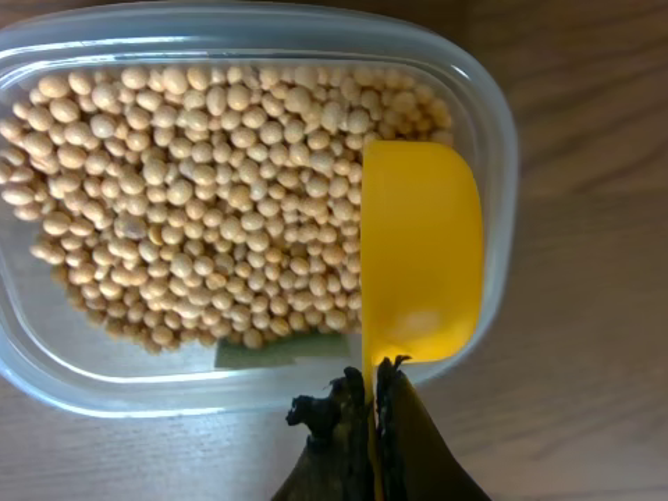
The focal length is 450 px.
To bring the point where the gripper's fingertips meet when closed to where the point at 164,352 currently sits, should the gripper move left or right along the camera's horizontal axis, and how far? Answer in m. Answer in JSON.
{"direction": "left", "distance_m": 0.064}

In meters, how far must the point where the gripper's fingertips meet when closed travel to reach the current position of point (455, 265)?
0.04

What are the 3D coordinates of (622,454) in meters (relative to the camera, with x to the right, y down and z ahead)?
(0.198, 0.140, 0.297)

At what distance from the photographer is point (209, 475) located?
0.26 metres

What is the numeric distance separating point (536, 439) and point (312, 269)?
213 millimetres

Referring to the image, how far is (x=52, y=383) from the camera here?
14.4 centimetres

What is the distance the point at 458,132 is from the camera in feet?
0.46

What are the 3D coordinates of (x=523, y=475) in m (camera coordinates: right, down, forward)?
(0.127, 0.150, 0.293)

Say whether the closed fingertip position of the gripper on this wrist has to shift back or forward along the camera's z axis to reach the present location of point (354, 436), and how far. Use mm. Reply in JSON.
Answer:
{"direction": "back", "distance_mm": 23}

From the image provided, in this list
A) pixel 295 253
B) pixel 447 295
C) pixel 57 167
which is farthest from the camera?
pixel 295 253

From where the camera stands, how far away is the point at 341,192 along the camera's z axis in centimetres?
15.3

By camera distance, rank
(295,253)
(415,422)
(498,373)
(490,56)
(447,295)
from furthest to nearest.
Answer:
(498,373) → (490,56) → (295,253) → (447,295) → (415,422)

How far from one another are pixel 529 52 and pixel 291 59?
11.8 centimetres

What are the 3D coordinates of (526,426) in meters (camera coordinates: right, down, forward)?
(0.121, 0.110, 0.275)

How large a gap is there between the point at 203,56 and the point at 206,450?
21.0cm

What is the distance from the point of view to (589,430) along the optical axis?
0.932 ft

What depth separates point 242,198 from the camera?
150 millimetres

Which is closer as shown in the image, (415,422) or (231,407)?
(415,422)

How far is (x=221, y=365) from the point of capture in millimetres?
159

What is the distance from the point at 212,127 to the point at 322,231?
5.0 cm

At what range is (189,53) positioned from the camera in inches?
4.81

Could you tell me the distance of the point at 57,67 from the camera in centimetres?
11.9

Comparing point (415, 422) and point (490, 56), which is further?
point (490, 56)

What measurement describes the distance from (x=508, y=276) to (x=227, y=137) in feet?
0.53

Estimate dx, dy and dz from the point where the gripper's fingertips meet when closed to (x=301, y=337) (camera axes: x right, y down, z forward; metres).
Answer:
(-0.017, -0.003, 0.072)

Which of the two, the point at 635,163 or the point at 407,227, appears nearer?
the point at 407,227

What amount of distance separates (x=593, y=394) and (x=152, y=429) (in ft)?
0.85
